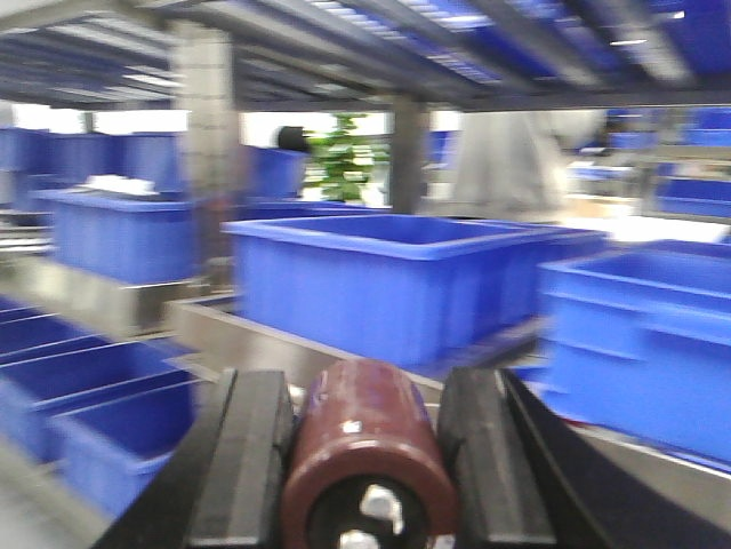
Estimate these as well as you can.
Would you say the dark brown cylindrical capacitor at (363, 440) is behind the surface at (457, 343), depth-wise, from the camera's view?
No.
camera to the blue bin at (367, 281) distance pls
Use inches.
28.3 inches or so.
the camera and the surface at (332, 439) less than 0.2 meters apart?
Yes.
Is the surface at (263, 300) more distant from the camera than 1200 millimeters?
No.
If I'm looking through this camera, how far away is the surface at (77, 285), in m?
1.153 meters from the camera.
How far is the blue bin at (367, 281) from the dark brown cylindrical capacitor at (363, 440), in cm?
~62.6 centimeters
